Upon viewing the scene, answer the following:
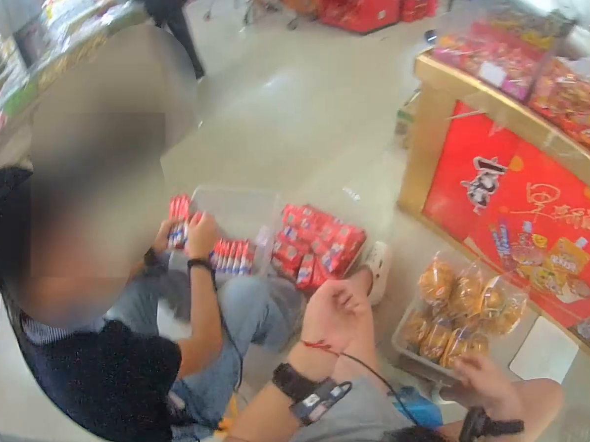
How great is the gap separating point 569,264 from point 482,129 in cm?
55.0

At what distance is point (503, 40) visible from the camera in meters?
0.667

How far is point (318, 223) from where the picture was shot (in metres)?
1.106

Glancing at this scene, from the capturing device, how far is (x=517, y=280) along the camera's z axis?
92.5 centimetres

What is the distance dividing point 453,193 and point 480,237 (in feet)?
0.665

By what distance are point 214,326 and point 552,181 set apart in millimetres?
909

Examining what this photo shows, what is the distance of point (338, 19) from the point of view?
237.8 cm

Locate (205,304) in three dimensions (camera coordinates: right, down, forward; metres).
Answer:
(-0.195, 0.179, 0.618)

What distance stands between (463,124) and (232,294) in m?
0.773

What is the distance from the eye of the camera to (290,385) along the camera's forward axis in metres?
0.351

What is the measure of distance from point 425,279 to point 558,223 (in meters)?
0.464

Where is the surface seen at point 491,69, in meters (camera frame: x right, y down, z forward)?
(0.498, -0.389, 0.592)

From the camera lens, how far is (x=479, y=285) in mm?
655

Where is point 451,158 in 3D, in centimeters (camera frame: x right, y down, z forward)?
(50.9, -20.1, 89.1)

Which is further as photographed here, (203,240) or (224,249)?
(224,249)

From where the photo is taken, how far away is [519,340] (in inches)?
35.06

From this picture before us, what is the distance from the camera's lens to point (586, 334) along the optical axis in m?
0.744

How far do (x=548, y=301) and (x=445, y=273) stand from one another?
2.189 feet

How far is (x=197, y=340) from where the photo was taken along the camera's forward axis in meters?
0.580

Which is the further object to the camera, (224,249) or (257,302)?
(224,249)
